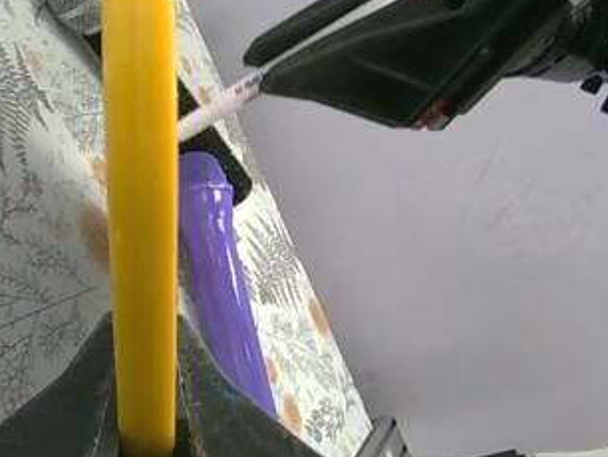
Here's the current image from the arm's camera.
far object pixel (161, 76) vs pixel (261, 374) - pixel (261, 374)
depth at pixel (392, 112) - 36.1 cm
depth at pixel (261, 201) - 77.8 cm
